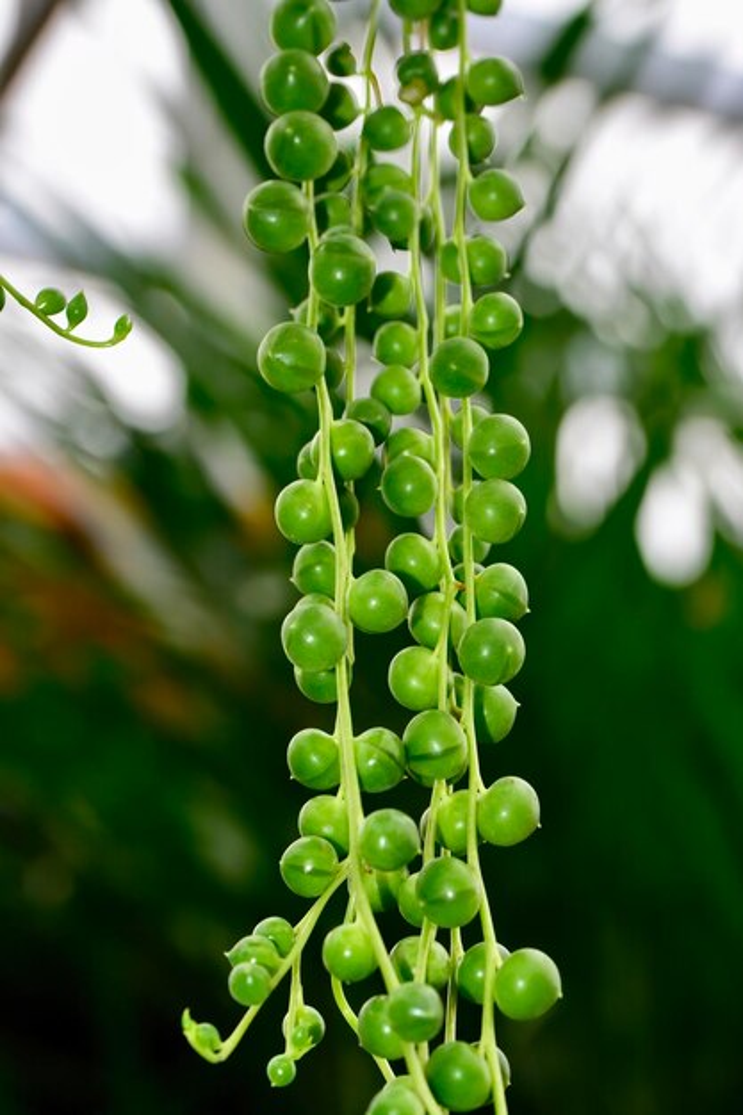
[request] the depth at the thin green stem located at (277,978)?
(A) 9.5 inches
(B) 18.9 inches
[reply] A
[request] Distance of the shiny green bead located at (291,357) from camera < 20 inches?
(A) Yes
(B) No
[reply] A
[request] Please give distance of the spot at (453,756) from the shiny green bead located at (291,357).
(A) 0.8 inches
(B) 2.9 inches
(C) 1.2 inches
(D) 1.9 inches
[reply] D
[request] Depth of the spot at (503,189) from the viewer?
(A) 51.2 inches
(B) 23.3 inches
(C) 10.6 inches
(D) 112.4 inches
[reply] C
